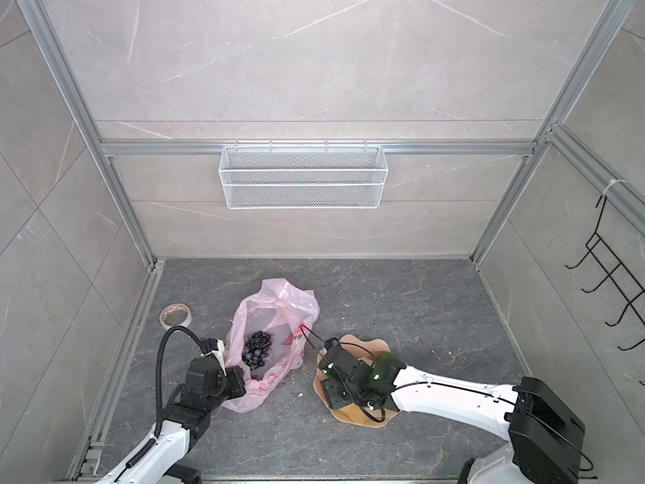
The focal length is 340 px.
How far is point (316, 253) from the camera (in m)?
1.253
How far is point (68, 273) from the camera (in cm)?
83.6
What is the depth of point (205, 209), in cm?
110.1
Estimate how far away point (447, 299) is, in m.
1.118
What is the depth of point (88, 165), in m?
0.915
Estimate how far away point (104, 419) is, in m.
0.892
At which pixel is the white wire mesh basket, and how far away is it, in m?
(252, 181), 0.956 m
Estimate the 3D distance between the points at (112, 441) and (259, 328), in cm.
46.9
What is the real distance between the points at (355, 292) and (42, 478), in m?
0.940
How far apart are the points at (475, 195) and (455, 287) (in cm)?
29.9
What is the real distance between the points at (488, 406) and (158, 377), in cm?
54.1
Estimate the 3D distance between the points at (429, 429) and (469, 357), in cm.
26.3
